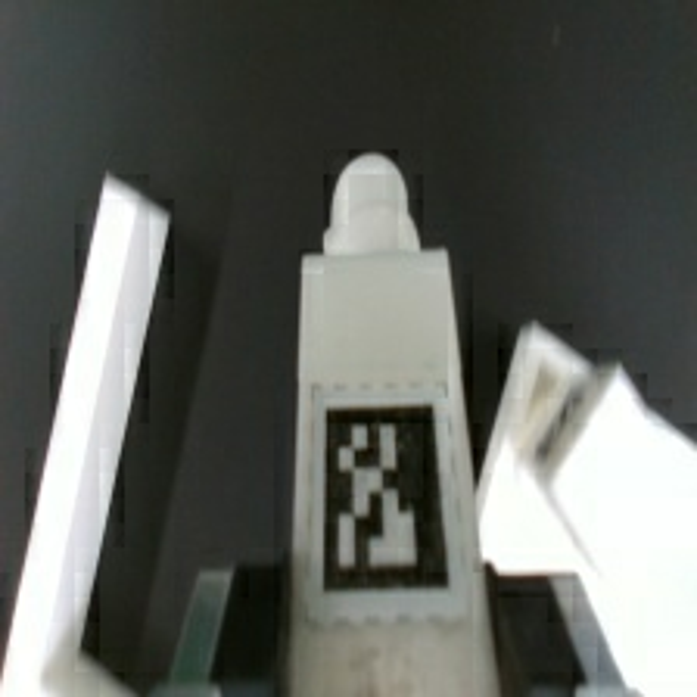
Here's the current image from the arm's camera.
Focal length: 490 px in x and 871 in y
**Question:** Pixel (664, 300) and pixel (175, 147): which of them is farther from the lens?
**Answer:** Pixel (175, 147).

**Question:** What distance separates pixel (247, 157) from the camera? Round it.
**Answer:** Approx. 11 inches.

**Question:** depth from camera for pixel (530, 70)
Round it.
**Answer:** Approx. 10 inches.

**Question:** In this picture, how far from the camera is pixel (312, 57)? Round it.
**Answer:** Approx. 11 inches.

